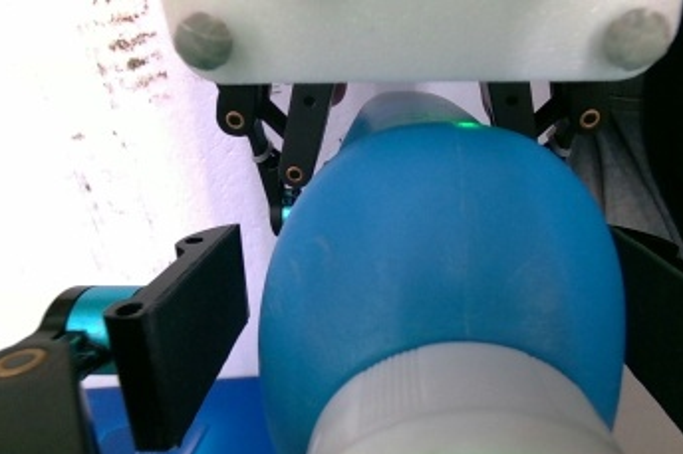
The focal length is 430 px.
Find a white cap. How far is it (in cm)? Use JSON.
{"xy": [459, 409], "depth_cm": 4.7}
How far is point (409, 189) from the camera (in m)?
0.065
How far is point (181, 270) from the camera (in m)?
0.082
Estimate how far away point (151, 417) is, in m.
0.073
